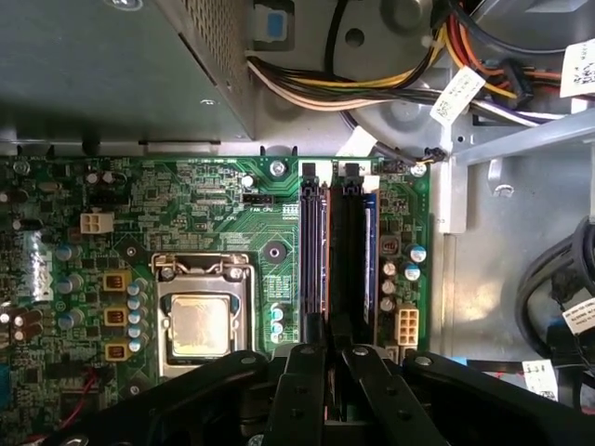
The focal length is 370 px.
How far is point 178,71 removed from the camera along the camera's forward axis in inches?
3.63

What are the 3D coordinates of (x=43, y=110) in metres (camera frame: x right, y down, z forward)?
(-0.093, -0.043, 0.132)

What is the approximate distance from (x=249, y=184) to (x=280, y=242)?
1.33 inches

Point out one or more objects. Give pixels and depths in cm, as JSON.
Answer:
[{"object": "CPU socket", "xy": [198, 325], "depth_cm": 18.9}, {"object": "green motherboard", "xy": [204, 195], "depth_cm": 19.0}]

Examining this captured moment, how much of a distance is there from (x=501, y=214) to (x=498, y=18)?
0.107 m

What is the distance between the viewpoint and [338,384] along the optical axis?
0.122 m

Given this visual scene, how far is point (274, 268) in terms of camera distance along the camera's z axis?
7.54 inches

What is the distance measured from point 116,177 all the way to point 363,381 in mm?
159

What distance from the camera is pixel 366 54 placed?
195 millimetres

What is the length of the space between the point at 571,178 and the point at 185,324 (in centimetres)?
22.7

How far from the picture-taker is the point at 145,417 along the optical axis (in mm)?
81

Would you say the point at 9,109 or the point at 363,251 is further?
the point at 363,251

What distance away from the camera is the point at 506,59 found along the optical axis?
173 mm

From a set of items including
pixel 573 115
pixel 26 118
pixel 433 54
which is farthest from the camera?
pixel 433 54

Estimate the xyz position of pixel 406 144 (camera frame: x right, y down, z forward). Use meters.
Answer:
(0.058, -0.044, 0.197)

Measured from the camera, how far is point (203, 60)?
91mm

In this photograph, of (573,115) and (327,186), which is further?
(327,186)

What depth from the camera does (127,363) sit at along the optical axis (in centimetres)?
19.5
